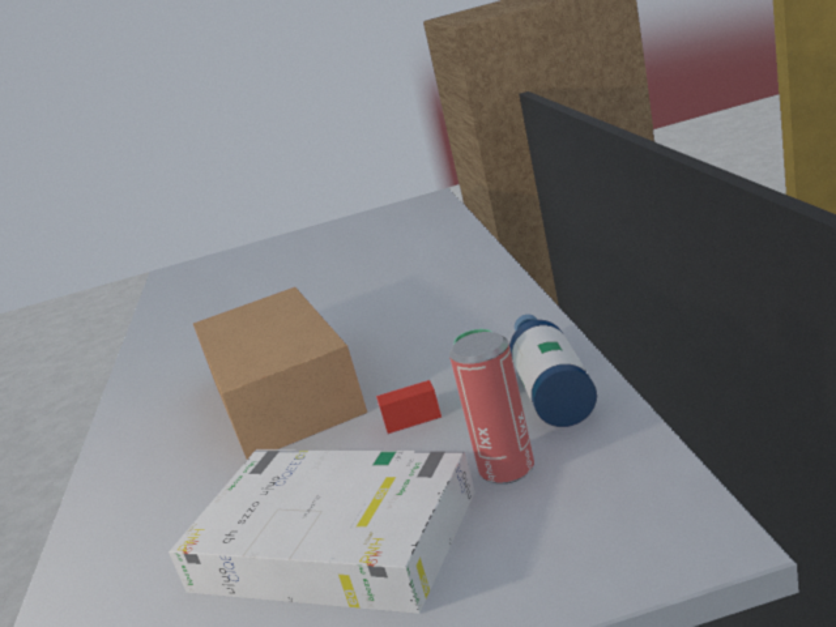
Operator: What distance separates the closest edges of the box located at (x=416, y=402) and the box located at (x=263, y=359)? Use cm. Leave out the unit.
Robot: 3.7
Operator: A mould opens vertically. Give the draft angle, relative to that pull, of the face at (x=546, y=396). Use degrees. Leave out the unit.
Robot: 0
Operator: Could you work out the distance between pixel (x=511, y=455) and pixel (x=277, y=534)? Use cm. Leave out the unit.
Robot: 21.5
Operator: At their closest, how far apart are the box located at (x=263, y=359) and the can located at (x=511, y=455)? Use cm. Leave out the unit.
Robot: 19.0
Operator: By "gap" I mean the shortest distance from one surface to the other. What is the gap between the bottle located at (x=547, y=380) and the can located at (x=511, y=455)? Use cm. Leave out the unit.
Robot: 3.5
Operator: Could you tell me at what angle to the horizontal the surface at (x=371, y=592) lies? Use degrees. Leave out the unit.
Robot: 90
